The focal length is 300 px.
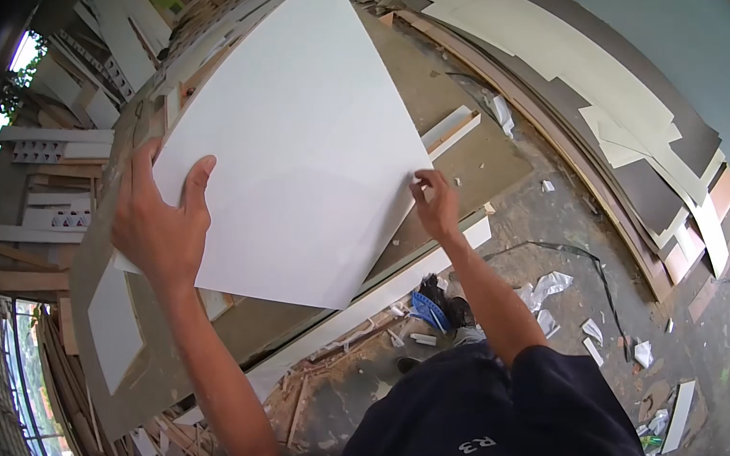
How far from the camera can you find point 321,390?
136.1 centimetres

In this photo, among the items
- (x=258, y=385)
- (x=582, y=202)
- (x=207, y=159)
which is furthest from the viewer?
(x=258, y=385)

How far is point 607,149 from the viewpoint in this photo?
1.116 metres

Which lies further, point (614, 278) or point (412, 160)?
point (614, 278)

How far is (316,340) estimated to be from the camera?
134.7 centimetres

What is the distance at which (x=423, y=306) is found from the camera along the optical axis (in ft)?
4.286

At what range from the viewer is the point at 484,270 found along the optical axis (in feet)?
1.437

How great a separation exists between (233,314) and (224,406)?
520 millimetres

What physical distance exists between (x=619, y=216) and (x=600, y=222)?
0.117 metres

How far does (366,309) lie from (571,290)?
39.16 inches

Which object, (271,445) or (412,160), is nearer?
(271,445)

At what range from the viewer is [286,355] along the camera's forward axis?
4.445 ft

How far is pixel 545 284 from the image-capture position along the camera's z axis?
1.150 meters

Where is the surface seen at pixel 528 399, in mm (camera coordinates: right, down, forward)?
(174, 186, 243)

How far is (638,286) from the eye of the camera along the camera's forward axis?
38.36 inches

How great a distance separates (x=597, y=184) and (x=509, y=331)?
4.142ft

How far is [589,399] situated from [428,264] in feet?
3.688

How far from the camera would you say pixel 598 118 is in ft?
3.786

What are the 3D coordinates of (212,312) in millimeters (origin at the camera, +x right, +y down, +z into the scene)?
(-440, 226, 731)

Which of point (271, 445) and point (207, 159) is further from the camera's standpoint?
point (271, 445)

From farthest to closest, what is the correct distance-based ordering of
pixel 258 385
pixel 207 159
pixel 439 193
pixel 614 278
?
1. pixel 258 385
2. pixel 614 278
3. pixel 439 193
4. pixel 207 159

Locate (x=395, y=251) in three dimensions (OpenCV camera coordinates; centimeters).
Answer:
(6.6, 5.1, 64.2)

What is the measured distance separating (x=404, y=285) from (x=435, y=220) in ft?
2.856
